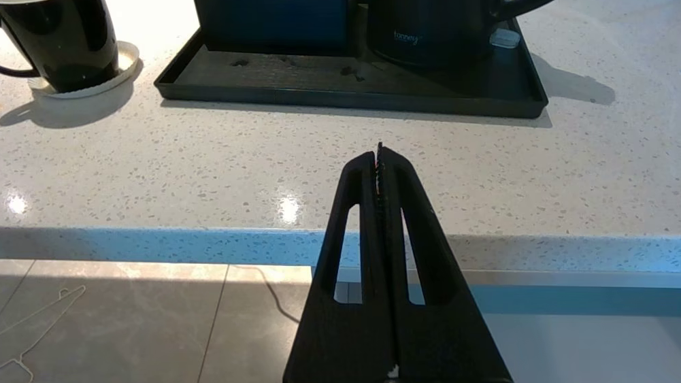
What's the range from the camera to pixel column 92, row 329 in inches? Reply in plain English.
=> From where the picture was taken, pixel column 92, row 329 is about 46.7 inches away.
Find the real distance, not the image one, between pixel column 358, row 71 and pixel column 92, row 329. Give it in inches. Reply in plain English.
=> Measured in 3D, the distance from pixel column 358, row 71 to pixel column 92, row 329 is 44.5 inches.
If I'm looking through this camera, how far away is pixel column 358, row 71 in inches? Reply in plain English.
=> Pixel column 358, row 71 is at a depth of 17.1 inches.
